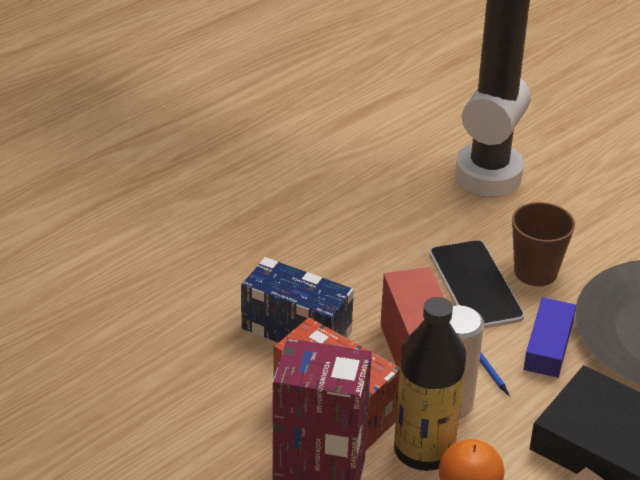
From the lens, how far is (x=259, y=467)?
160.7 cm

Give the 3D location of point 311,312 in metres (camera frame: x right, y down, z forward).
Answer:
(-0.010, 0.085, 1.701)

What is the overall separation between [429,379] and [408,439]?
10.1 cm

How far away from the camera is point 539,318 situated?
176.0 cm

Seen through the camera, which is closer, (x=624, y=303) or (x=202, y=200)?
(x=624, y=303)

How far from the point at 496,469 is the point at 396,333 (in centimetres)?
23.7

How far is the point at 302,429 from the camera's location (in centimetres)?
150.8

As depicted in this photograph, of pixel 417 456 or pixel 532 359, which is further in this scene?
pixel 532 359

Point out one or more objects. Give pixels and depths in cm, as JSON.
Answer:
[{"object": "bottle", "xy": [429, 388], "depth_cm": 152.8}, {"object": "box", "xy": [292, 301], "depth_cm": 171.0}]

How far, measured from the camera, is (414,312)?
1.684 m

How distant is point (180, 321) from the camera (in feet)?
5.861

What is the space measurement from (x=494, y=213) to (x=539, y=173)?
4.59 inches

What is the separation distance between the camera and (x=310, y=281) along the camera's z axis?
173.9cm

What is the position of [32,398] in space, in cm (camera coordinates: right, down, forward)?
(-33.1, 18.3, 168.0)

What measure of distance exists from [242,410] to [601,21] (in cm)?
103.5

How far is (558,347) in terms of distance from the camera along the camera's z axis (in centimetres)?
172.1

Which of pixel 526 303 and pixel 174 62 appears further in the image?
pixel 174 62

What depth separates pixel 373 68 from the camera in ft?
7.339
